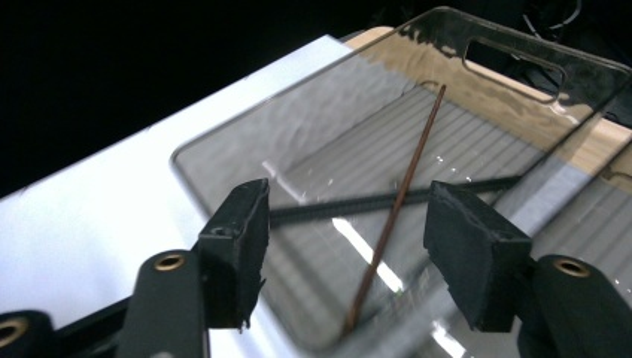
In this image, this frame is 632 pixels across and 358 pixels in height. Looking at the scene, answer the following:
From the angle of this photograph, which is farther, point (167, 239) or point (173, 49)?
point (173, 49)

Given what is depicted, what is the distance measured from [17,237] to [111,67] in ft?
1.275

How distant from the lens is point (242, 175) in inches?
10.10

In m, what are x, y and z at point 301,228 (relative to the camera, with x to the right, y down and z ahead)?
(-0.011, 0.038, 0.246)

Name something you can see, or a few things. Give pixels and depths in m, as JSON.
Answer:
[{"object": "brown chopstick", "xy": [395, 202], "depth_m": 0.249}]

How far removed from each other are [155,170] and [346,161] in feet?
0.597

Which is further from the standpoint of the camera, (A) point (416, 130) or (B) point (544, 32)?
(B) point (544, 32)

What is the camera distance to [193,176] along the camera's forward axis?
227mm

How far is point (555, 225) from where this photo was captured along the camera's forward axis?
22.1 cm

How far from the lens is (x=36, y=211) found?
0.297 m

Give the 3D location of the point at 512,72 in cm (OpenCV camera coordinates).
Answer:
(74.1, -40.4, 121.7)

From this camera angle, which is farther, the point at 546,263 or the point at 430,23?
the point at 430,23

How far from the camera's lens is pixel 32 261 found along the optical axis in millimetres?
263

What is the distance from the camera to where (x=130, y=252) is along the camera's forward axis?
0.255m

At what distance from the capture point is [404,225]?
0.236 metres

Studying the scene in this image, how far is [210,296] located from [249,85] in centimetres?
33.9

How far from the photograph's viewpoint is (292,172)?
0.928 feet
